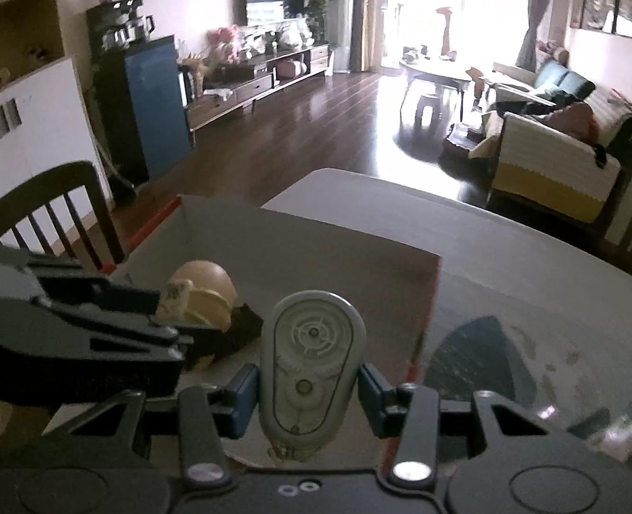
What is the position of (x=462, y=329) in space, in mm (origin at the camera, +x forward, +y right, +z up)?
(360, 162, -77)

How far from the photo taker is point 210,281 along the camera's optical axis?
0.205 m

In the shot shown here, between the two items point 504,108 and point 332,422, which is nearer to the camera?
point 332,422

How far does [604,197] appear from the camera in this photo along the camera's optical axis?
1.361m

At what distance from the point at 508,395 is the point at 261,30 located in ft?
11.295

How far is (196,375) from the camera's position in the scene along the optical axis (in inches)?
12.19

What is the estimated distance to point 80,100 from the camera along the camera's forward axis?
137.3 centimetres

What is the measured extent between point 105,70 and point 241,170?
1.089 m

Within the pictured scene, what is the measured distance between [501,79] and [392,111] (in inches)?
56.08

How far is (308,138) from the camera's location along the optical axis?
8.151ft

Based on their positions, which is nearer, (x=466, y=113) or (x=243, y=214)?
(x=243, y=214)

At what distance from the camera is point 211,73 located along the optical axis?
2.460m

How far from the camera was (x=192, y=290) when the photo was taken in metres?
0.193

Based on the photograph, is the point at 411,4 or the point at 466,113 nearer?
the point at 466,113

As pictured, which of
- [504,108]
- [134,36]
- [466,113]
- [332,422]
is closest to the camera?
[332,422]

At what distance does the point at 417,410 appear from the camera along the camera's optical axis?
8.0 centimetres

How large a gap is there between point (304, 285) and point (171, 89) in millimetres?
2051

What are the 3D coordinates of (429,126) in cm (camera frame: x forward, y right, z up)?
(282.5, 98.4, 115.7)

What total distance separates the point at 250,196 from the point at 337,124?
1212mm

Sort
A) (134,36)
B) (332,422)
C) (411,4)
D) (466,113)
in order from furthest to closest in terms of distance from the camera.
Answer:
1. (411,4)
2. (466,113)
3. (134,36)
4. (332,422)

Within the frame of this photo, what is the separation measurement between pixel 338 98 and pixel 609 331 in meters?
3.368

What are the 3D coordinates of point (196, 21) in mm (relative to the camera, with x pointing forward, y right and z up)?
(2200, -909, 1870)

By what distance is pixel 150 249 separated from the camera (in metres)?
0.331
